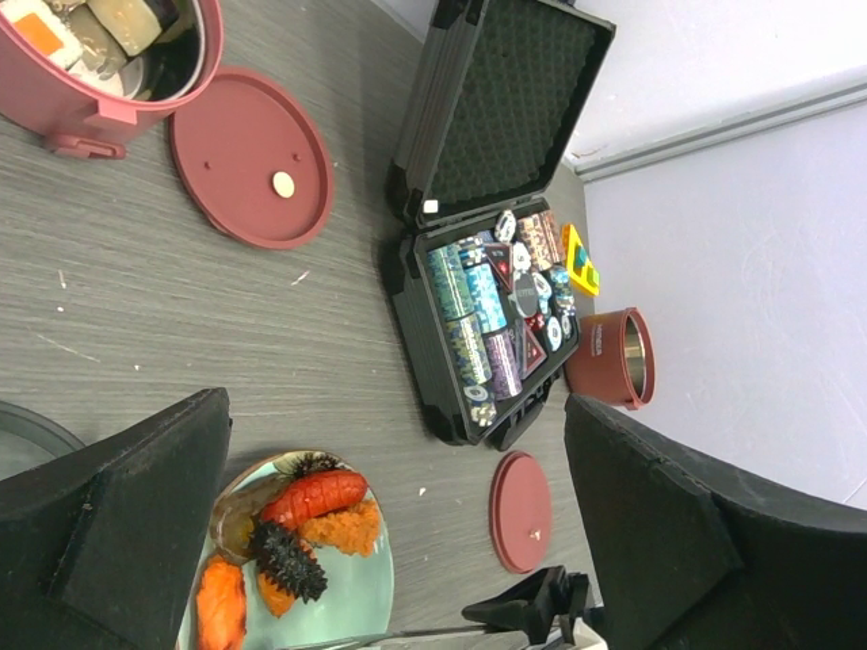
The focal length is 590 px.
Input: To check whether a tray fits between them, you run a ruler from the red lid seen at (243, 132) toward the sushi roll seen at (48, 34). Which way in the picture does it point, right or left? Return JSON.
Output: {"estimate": "left"}
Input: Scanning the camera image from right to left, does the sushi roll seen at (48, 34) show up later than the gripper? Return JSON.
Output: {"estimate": "yes"}
